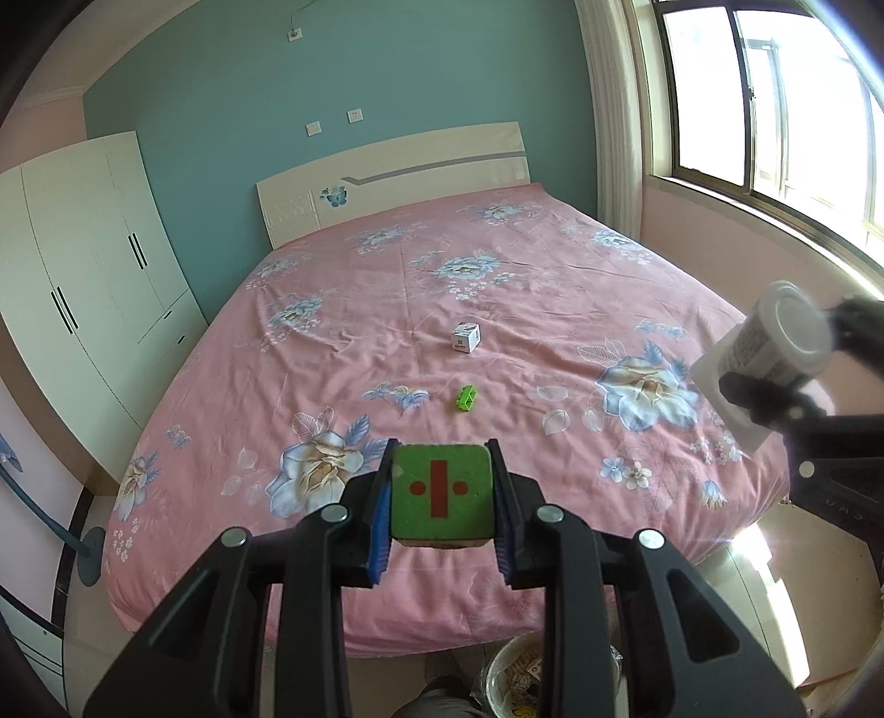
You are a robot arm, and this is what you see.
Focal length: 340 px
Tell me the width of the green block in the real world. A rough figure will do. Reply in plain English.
Side to side, the width of the green block is about 1 in.
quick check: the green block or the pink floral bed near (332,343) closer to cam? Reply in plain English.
Weighing the green block against the pink floral bed for camera distance, the nearer is the green block.
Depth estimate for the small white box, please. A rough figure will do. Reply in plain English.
From where the picture was taken, the small white box is about 28 in away.
